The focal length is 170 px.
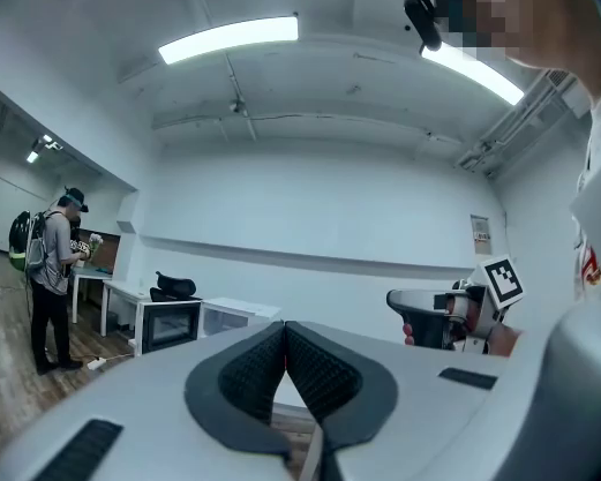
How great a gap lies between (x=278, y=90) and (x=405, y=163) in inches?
75.13

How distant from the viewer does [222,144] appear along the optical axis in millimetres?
2267

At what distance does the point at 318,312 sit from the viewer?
1.88 m

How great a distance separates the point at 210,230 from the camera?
1965 millimetres

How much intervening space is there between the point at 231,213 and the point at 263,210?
1.347ft

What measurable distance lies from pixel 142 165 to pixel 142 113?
32.14 inches

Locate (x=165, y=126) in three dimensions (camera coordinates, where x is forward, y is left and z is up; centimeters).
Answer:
(186.1, 198.2, 173.2)

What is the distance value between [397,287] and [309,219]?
4.285 feet

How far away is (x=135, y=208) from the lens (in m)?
1.86

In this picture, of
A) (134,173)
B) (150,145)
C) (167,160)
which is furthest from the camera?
(167,160)

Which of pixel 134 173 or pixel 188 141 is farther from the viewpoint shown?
pixel 188 141

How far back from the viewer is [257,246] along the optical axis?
6.266 feet

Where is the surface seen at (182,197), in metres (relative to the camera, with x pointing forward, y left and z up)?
(2.083, 1.644, 0.605)

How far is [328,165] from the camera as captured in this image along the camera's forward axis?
2.13m

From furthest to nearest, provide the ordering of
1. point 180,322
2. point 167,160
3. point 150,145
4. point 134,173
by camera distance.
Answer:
point 167,160, point 150,145, point 134,173, point 180,322

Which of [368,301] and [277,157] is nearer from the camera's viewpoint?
[368,301]

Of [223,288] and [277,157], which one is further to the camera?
[277,157]

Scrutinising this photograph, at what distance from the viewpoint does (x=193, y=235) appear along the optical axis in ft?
6.41

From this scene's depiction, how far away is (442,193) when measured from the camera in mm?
2026

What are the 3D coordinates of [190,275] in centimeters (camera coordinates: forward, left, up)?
(199.3, 142.3, -46.4)

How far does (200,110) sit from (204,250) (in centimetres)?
200.1

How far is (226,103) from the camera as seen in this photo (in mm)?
1832

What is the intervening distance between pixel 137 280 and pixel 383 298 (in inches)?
131.26
